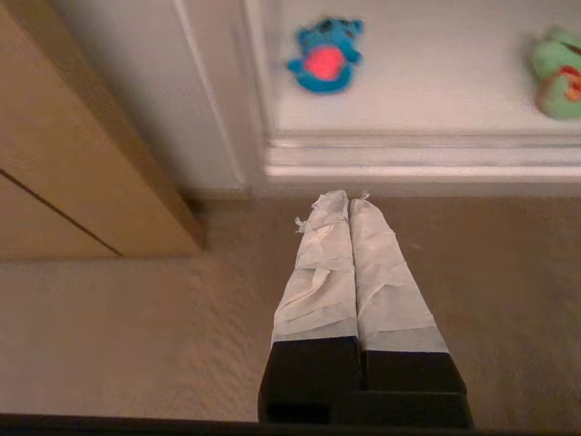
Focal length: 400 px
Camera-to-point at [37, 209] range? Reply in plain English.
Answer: Estimated at 56.4 cm.
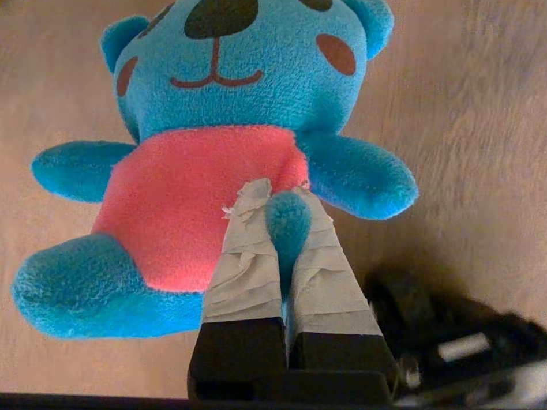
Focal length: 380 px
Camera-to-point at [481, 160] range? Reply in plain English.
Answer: Estimated at 65.3 cm.
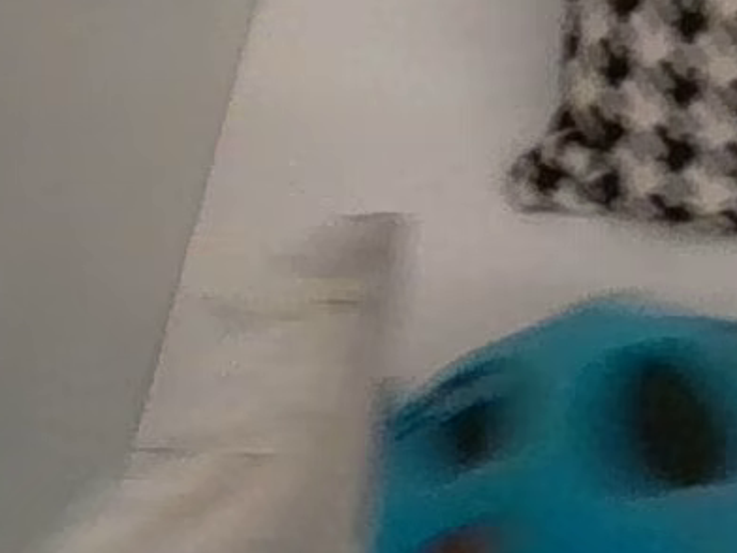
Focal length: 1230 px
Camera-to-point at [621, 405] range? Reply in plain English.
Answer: Estimated at 23.5 cm.
